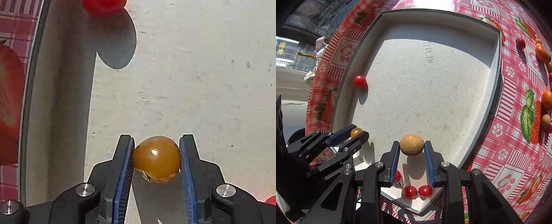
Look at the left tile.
is the yellow-orange cherry tomato near (156, 158) more distant from the lens than point (173, 59)
Yes or no?
Answer:
No
what depth is point (261, 162) at
Answer:
13.5 cm
What's the distance to point (81, 50) from the camera position?
Answer:
13.7 cm
How far apart are point (266, 105) and the yellow-orange cherry tomato near (156, 158) in real space, point to point?
Answer:
7.4 cm
Quick one: depth of point (203, 78)?
Answer:
13.5 cm
How far is point (14, 128) from point (203, 78)?
Answer:
11.4 cm
